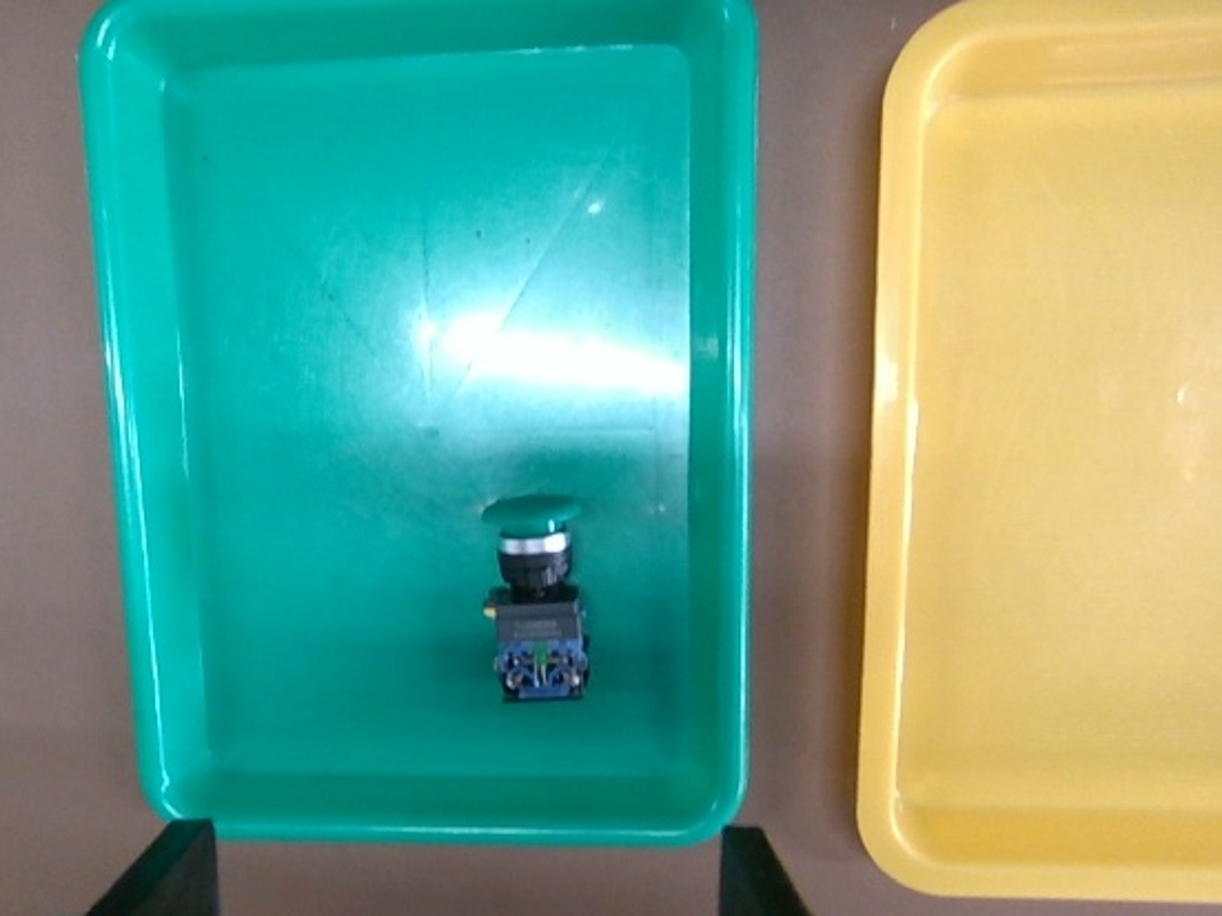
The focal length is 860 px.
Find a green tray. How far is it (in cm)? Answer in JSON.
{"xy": [140, 446], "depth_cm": 34.3}
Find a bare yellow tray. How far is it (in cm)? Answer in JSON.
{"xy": [1061, 446], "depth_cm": 33.6}
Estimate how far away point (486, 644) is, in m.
0.366
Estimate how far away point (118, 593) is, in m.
0.374
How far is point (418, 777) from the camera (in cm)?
37.5
